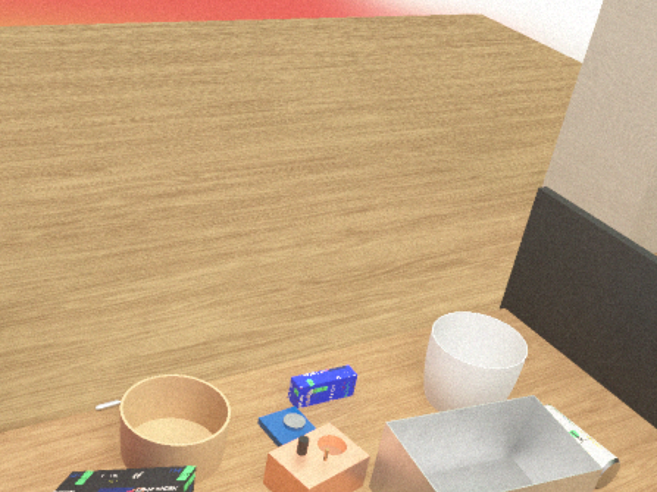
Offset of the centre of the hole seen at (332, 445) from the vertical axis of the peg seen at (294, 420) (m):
0.095 m
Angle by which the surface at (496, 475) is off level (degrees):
0 deg
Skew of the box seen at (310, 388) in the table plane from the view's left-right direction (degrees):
30 deg
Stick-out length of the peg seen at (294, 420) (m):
0.007 m
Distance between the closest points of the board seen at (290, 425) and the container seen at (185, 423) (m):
0.066 m
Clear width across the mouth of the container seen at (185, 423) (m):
0.133 m
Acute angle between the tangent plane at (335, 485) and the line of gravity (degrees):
0 deg
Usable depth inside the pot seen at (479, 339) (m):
0.105 m
